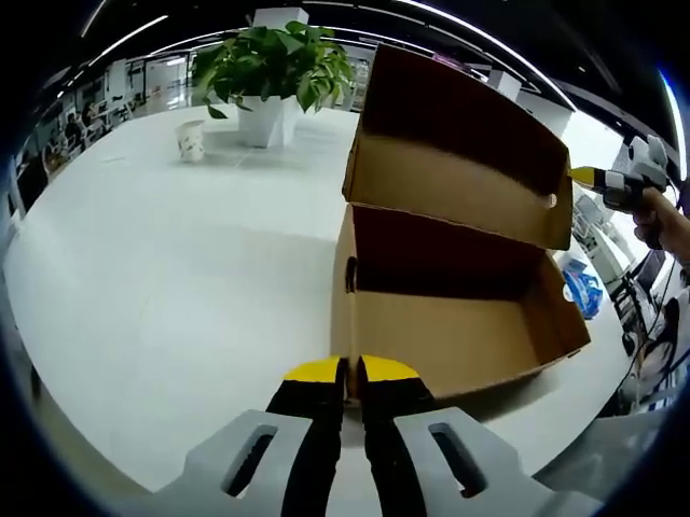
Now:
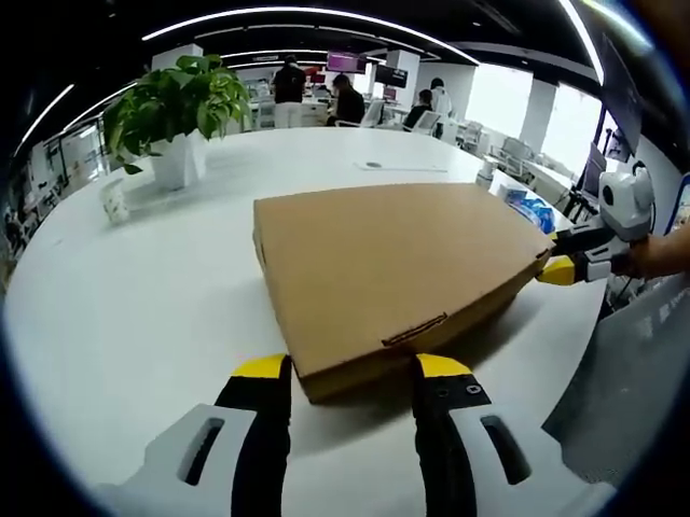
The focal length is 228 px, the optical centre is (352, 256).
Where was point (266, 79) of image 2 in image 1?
[367, 60]
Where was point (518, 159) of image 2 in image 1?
[586, 221]
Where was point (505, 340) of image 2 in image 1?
[517, 406]
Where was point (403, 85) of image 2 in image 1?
hidden
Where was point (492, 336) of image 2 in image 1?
[509, 399]
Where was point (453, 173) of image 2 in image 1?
hidden
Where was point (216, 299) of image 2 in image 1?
[275, 277]
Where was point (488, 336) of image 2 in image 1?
[506, 398]
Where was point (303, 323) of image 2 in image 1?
[377, 357]
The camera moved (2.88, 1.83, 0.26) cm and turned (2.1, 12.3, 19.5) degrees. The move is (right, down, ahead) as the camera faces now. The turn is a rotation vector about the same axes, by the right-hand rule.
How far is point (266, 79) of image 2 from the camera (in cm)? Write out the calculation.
Same point in image 1: (367, 60)
Lens distortion: too large to triangulate
Depth ≈ 436.7 cm
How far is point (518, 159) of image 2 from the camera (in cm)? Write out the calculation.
Same point in image 1: (586, 221)
Lens distortion: too large to triangulate
Depth ≈ 307.2 cm
